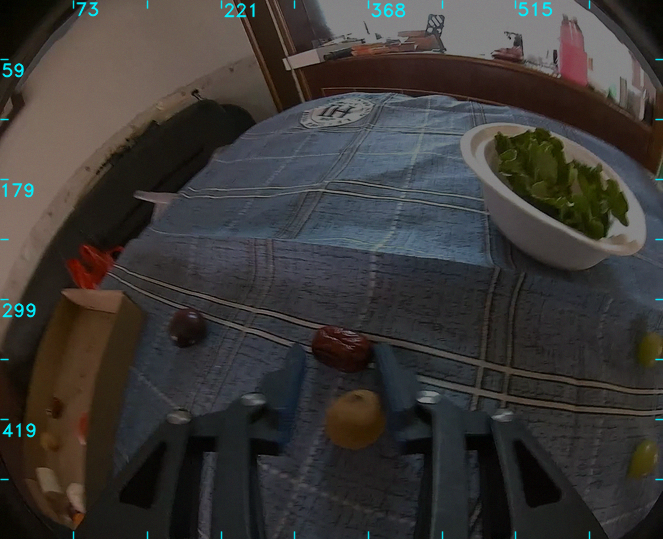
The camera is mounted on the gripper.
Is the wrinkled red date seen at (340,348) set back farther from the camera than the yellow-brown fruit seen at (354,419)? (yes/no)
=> Yes.
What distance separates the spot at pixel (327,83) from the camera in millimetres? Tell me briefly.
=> The depth is 713 mm.
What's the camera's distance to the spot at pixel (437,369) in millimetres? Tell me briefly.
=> It's 113 mm away.
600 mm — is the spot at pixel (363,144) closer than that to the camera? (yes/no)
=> Yes.
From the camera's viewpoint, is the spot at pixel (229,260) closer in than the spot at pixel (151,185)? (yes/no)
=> Yes.
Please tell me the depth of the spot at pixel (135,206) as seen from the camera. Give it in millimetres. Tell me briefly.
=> Looks like 742 mm.
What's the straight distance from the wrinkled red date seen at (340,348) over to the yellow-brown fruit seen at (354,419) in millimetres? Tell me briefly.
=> 35 mm or so.
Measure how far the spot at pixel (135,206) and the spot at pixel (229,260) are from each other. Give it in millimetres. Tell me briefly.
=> About 959 mm, straight-line.
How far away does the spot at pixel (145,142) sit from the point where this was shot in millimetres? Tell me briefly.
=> Somewhere near 707 mm.
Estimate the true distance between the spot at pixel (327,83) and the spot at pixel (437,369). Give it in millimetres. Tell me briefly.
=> Estimated: 981 mm.
